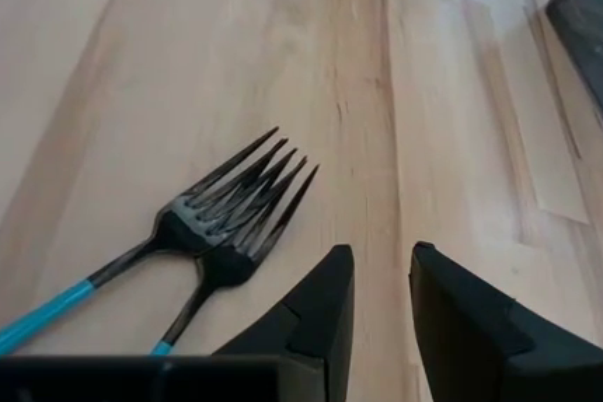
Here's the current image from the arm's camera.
teleop check: sideways distance from claw to the fork at (x=213, y=229), in mm? Tell me briefly. Something like 56 millimeters left.
Forward distance along the gripper's pointing direction, fingertips to the fork at (x=213, y=229), in mm? Tell me briefly. About 45 millimeters, forward only.
